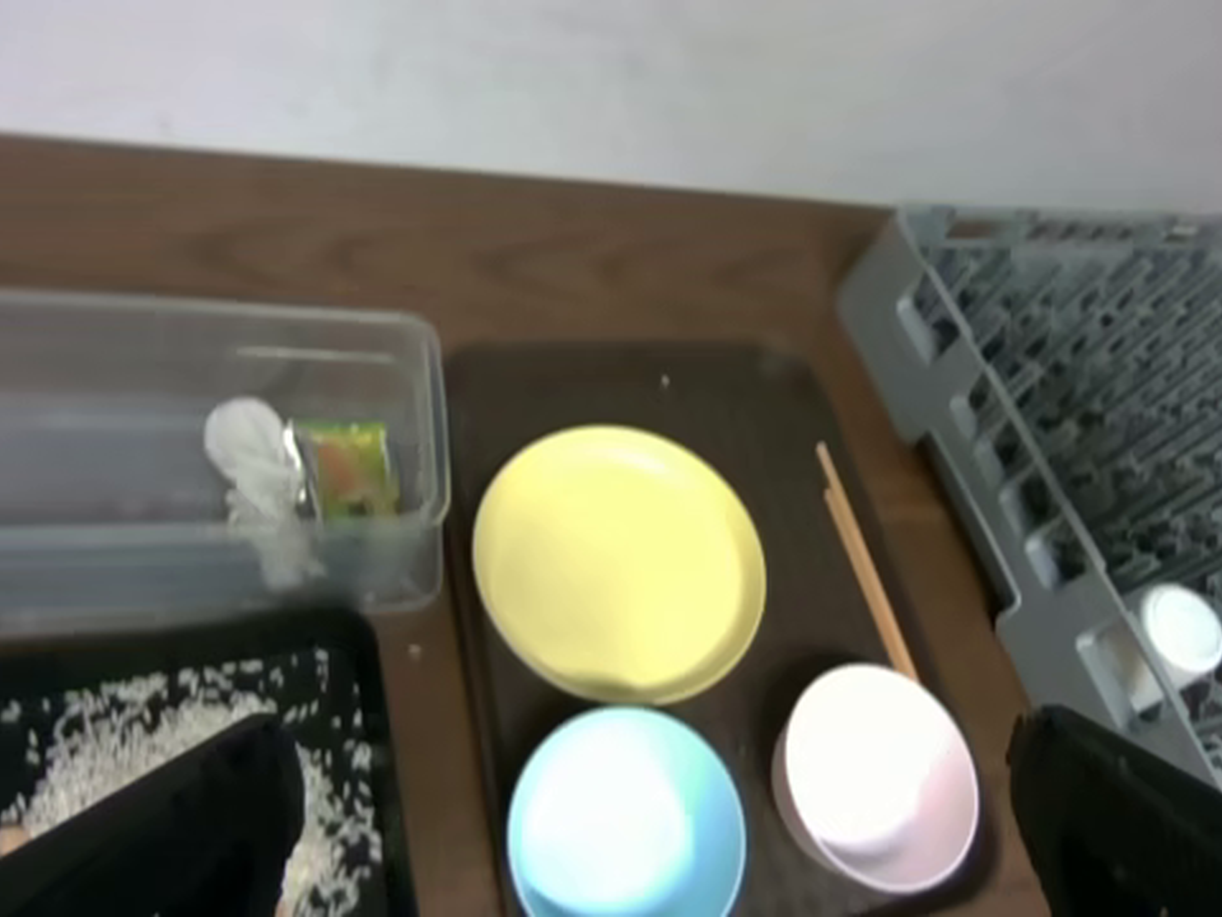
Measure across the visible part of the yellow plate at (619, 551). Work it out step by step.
Real span ≈ 18.1 cm
Opposite edges: (474, 564), (762, 564)
Span in the image = 762 - 474 = 288 px
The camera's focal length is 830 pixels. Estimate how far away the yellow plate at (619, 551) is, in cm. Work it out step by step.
Distance from the camera = focal length × real span / span in the image = 830 × 18.1 / 288 = 52.2 cm
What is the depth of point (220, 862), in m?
0.082
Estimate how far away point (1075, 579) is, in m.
0.535
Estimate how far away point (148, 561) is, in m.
0.370
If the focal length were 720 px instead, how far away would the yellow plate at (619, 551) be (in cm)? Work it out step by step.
Distance from the camera = focal length × real span / span in the image = 720 × 18.1 / 288 = 45.3 cm
